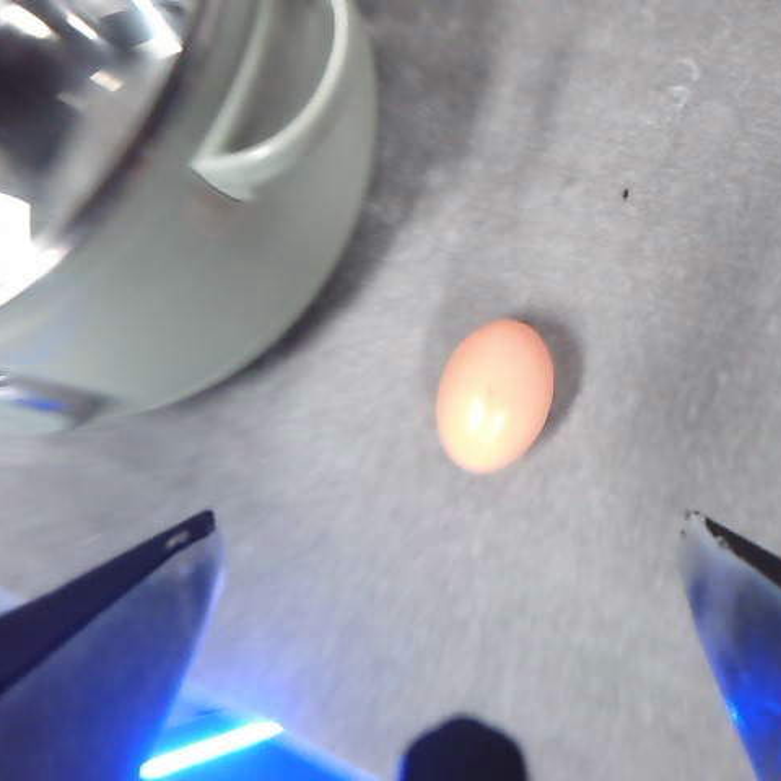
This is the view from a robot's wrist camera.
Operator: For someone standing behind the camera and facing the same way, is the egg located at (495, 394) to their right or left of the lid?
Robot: right
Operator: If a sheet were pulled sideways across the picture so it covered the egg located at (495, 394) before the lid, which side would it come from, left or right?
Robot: right
